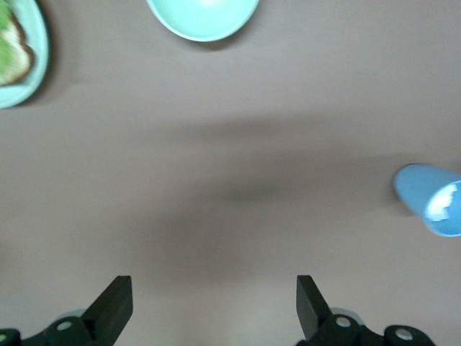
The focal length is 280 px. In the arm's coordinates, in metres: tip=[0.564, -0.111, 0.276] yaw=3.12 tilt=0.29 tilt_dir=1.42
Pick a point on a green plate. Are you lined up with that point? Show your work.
Green plate: at (10, 94)
Where the gripper would land: (232, 149)
Error right in the image ≈ -0.315 m
Error up in the image ≈ 0.088 m
Image right, in the arm's axes = (cos(yaw), sin(yaw)) = (cos(3.12), sin(3.12)) = (-1.000, 0.022)
Image up, in the arm's axes = (-sin(yaw), cos(yaw)) = (-0.022, -1.000)
Move = error right · image right + error up · image up = -0.315 · (-1.000, 0.022) + 0.088 · (-0.022, -1.000) = (0.313, -0.095) m
Goal = tip + move = (0.564, -0.111) + (0.313, -0.095) = (0.877, -0.206) m
Distance to move = √(0.313² + (-0.095)²) = 0.327 m
Lined up (within 0.02 m)? 0.327 ≥ 0.02, so no
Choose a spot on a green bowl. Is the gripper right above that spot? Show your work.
Green bowl: at (204, 21)
Where the gripper would land: (232, 149)
Error right in the image ≈ -0.032 m
Error up in the image ≈ 0.173 m
Image right, in the arm's axes = (cos(yaw), sin(yaw)) = (cos(3.12), sin(3.12)) = (-1.000, 0.022)
Image up, in the arm's axes = (-sin(yaw), cos(yaw)) = (-0.022, -1.000)
Move = error right · image right + error up · image up = -0.032 · (-1.000, 0.022) + 0.173 · (-0.022, -1.000) = (0.028, -0.174) m
Goal = tip + move = (0.564, -0.111) + (0.028, -0.174) = (0.592, -0.285) m
Distance to move = √(0.028² + (-0.174)²) = 0.176 m
Lined up (within 0.02 m)? 0.176 ≥ 0.02, so no
